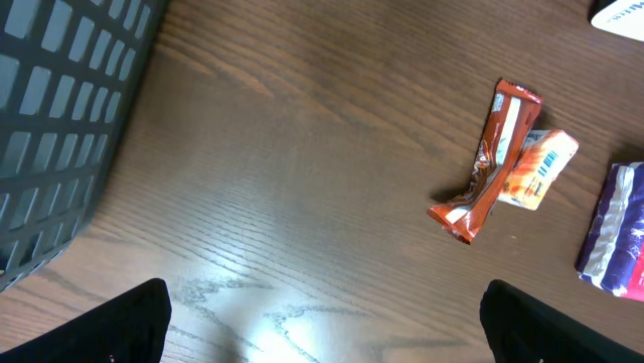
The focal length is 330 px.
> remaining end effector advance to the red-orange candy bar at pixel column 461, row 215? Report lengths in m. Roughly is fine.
Around 0.20m
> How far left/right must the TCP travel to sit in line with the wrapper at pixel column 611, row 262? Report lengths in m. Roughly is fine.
Right by 0.30m
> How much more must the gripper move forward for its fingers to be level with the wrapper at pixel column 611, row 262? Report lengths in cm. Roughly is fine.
Around 20cm
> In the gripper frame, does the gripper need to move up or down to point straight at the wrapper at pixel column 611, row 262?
Down
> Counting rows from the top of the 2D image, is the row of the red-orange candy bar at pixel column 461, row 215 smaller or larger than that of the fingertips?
Smaller
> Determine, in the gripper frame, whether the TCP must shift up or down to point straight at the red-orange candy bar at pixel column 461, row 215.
Down
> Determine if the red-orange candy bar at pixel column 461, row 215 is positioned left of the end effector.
Nope
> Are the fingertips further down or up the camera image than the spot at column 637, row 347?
Up
